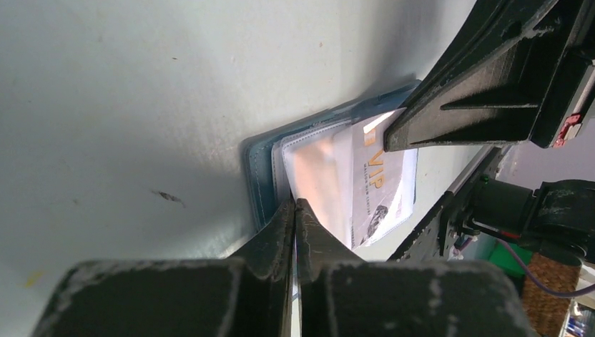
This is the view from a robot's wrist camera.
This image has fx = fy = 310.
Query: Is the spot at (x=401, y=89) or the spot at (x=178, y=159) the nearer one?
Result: spot at (x=178, y=159)
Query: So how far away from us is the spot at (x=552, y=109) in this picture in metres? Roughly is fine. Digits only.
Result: 0.16
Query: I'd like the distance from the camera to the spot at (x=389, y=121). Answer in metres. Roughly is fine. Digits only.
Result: 0.18
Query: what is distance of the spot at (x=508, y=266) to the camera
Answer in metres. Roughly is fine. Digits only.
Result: 0.65
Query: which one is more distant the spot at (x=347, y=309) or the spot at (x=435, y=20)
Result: spot at (x=435, y=20)
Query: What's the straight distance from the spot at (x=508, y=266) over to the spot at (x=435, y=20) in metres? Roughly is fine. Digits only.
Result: 0.64
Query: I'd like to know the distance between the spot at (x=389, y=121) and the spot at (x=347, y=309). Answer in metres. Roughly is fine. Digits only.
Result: 0.16
